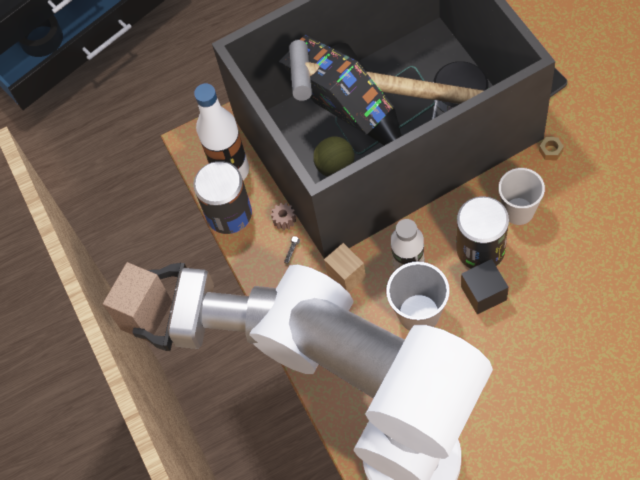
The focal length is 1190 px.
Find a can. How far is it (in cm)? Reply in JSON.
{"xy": [481, 231], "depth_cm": 170.9}
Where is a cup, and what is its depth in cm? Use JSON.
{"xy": [521, 194], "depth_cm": 183.5}
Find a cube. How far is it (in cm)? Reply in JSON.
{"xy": [484, 286], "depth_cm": 173.7}
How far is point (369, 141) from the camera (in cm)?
188.5
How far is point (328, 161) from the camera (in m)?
1.839
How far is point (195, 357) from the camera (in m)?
2.737
